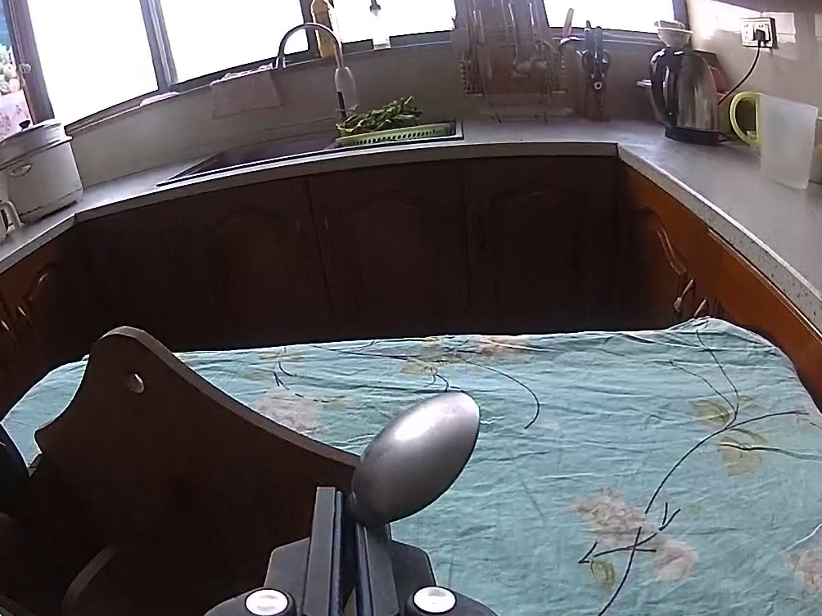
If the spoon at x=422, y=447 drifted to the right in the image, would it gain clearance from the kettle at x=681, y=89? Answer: no
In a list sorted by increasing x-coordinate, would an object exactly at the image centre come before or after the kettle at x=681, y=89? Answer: before
